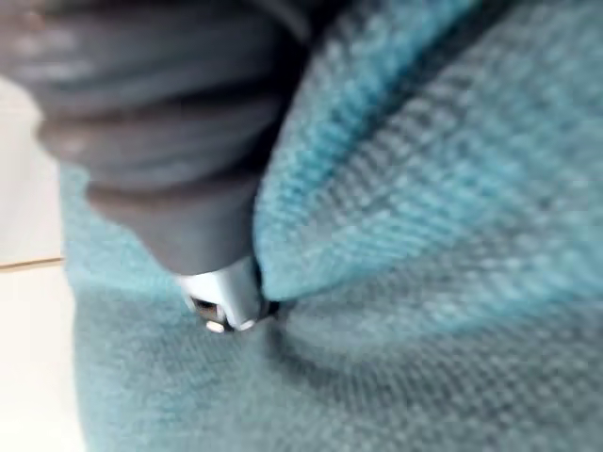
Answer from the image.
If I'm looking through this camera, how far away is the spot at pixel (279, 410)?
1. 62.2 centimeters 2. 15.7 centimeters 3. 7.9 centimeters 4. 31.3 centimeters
3
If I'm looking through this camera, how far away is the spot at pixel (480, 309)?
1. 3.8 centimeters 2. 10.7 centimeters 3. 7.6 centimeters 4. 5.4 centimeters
4
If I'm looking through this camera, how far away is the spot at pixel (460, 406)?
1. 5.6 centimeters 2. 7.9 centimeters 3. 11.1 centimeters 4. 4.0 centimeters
1
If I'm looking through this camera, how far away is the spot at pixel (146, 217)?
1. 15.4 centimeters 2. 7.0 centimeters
2
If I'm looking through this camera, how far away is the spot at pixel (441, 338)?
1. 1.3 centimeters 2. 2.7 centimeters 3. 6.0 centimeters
3
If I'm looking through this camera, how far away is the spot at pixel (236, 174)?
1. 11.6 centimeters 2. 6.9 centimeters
2
